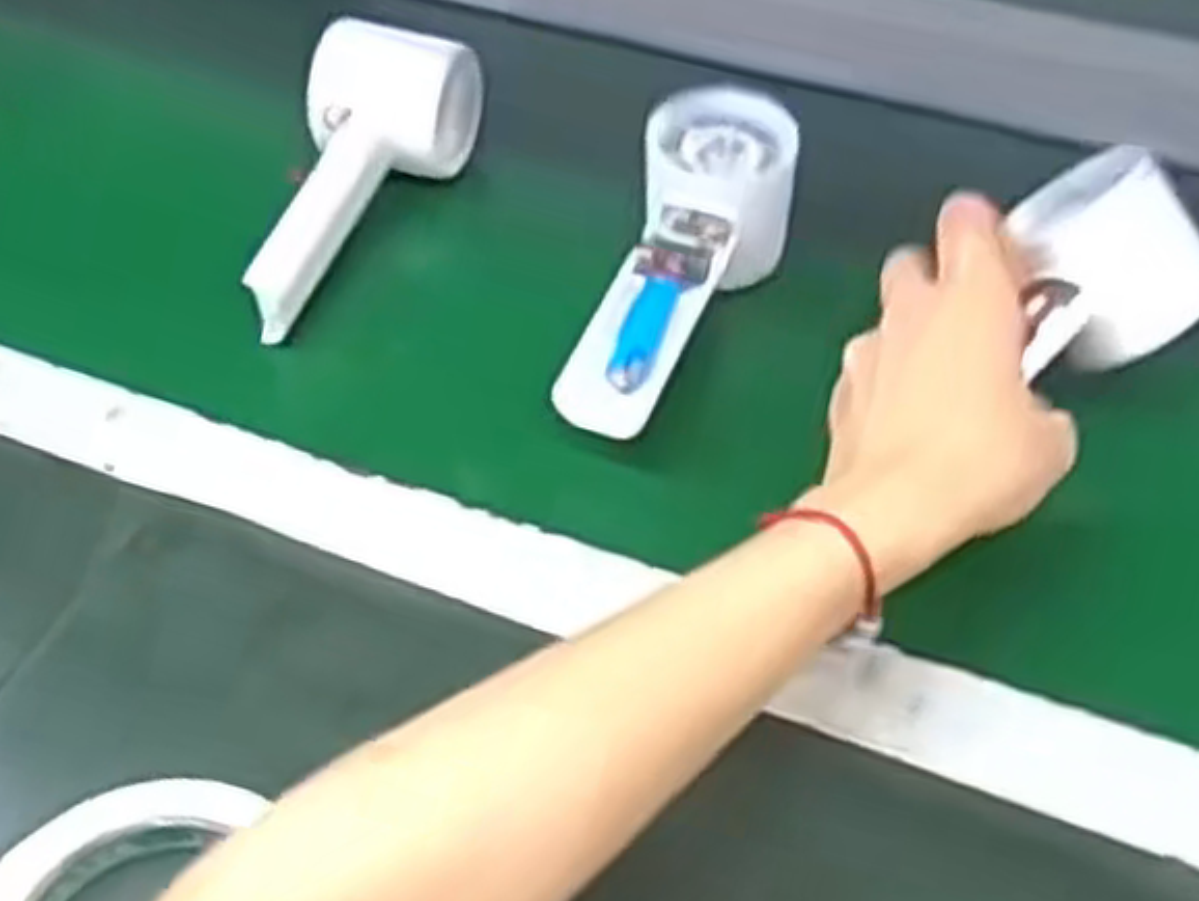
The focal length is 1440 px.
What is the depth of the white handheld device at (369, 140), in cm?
59.3
